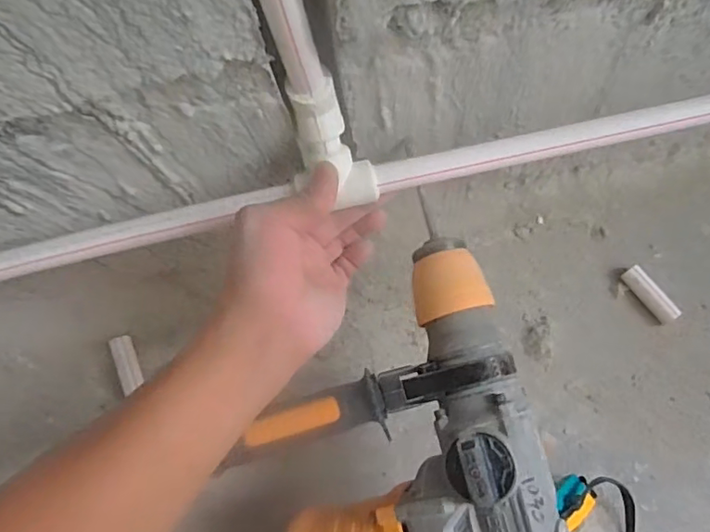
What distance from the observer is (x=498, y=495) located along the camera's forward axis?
0.34 metres

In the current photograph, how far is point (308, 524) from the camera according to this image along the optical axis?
422mm

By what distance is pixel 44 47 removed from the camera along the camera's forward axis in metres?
0.28

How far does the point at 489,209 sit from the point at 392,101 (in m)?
0.21

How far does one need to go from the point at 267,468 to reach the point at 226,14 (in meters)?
0.41

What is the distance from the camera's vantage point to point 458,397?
14.77 inches

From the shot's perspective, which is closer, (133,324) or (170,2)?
(170,2)

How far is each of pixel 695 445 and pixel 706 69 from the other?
13.55 inches

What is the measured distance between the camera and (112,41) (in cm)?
28.5

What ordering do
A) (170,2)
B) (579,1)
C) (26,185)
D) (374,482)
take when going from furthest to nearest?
(374,482) > (26,185) > (579,1) > (170,2)

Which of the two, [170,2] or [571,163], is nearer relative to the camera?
[170,2]

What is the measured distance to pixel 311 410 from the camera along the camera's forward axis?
38.6cm

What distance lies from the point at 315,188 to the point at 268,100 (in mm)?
58

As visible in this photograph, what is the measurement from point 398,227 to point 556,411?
0.24 metres

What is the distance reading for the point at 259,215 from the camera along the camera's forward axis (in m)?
0.36

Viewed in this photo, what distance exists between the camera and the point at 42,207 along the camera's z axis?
0.42m

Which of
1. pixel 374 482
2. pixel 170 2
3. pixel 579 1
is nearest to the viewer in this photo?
pixel 170 2

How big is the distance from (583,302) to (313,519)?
34.2 centimetres

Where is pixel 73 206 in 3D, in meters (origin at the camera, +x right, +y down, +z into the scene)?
(-0.196, -0.039, 0.425)

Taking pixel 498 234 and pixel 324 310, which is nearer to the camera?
pixel 324 310

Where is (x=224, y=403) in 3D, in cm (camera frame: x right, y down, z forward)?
(-7.6, 8.3, 33.4)

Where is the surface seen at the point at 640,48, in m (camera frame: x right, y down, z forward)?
(0.200, -0.149, 0.397)

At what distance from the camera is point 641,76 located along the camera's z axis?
43.5cm
